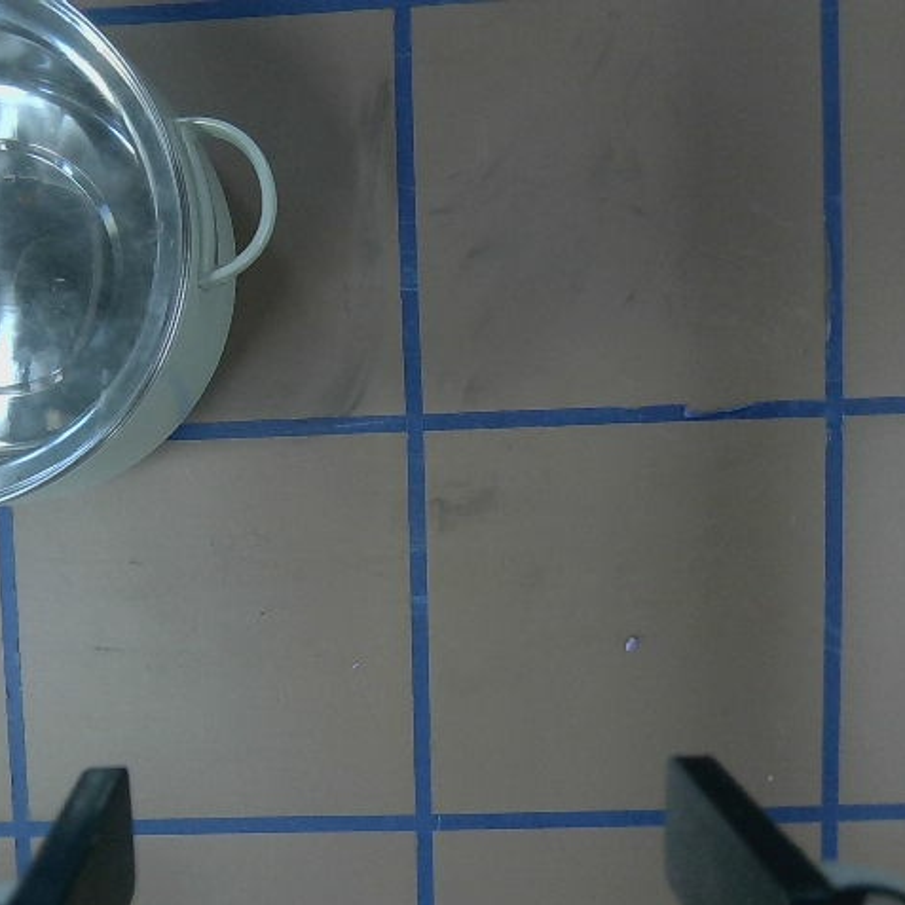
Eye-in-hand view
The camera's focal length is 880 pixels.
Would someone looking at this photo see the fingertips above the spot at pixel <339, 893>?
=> Yes.
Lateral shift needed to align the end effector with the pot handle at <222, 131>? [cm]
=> 5.8 centimeters to the left, roughly.
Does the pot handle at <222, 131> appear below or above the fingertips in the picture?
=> The pot handle at <222, 131> appears above the fingertips in the picture.
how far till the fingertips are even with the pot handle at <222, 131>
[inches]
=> Around 9.2 inches to go.
